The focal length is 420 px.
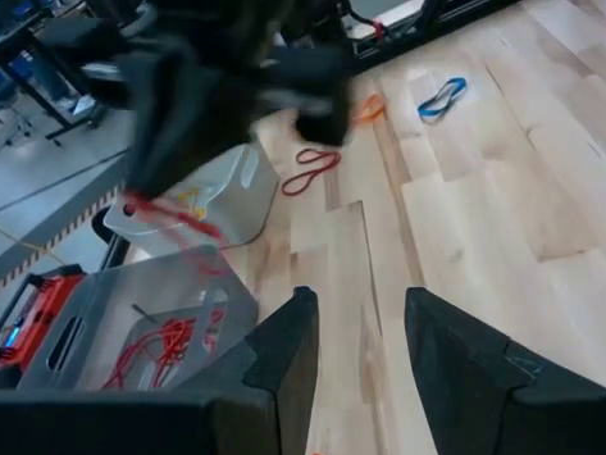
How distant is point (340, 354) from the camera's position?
1.121 ft

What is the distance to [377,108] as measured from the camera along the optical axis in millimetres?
555

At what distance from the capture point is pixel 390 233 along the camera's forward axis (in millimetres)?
401

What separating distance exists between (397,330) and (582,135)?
0.25 m

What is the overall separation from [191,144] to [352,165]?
0.969 feet

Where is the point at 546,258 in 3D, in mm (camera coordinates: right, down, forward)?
(188, 24, 309)

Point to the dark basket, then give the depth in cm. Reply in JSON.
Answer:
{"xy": [149, 333], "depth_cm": 46.7}

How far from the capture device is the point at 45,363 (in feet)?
1.34

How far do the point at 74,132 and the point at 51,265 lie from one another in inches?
92.41

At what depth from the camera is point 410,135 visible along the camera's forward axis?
0.49m

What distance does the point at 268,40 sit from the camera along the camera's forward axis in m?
0.27

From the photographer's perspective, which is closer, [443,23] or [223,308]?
[223,308]

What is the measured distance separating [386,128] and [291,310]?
0.46m

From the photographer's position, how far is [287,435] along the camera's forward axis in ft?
0.22

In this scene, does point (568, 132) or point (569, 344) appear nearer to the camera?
point (569, 344)

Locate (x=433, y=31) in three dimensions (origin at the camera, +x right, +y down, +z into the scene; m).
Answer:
(0.192, -0.287, 0.599)

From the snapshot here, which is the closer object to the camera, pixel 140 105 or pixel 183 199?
pixel 140 105

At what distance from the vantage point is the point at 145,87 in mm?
231
